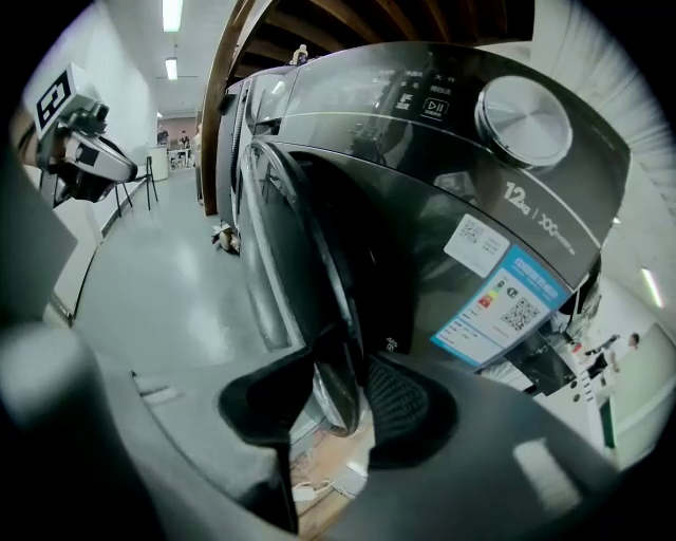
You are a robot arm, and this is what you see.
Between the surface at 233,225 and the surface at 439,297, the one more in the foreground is the surface at 439,297.
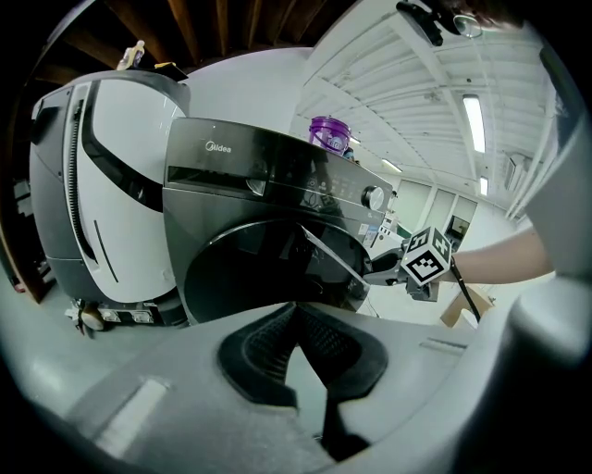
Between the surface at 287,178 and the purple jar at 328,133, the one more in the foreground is the surface at 287,178.
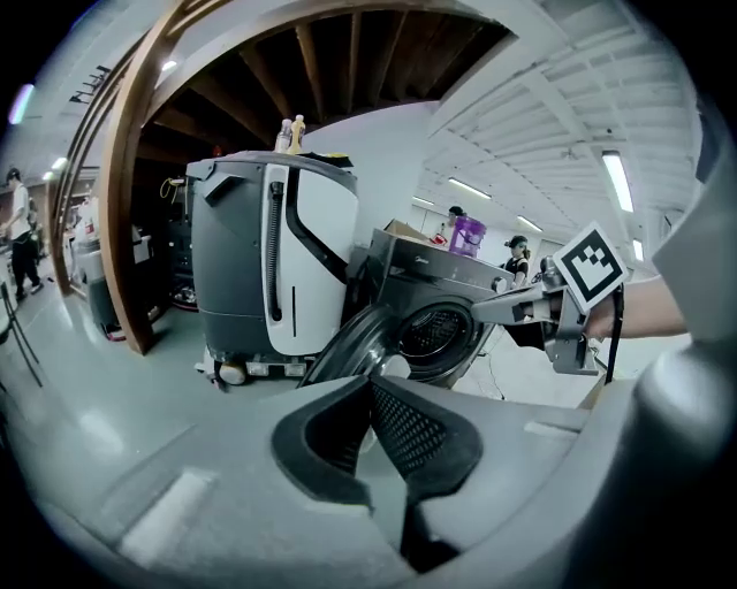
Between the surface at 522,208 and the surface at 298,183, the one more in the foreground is the surface at 298,183.
